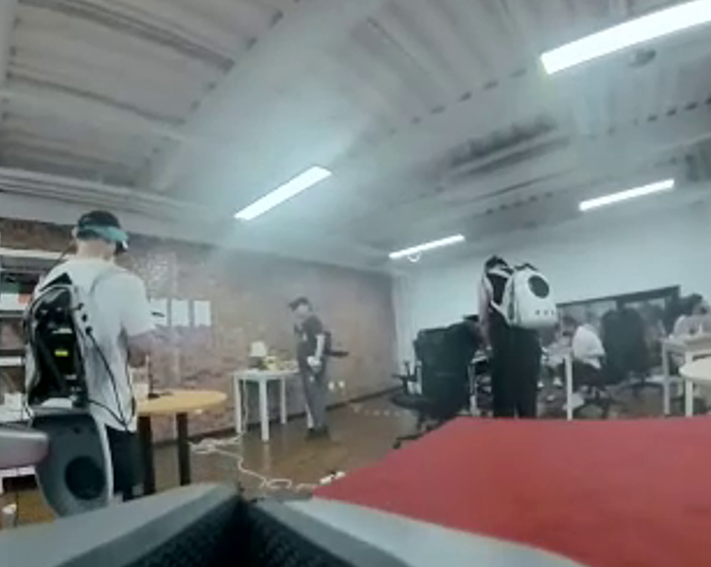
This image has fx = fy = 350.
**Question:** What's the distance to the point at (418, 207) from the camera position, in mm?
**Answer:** Close to 5052 mm.

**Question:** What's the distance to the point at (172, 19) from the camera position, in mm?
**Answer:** Close to 1639 mm.

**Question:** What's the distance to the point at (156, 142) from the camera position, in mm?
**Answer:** Close to 2740 mm.

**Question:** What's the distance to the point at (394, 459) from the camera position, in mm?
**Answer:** Close to 662 mm.

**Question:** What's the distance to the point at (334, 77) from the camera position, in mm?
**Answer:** Close to 2566 mm.

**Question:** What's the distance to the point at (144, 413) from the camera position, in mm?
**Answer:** Close to 1411 mm.

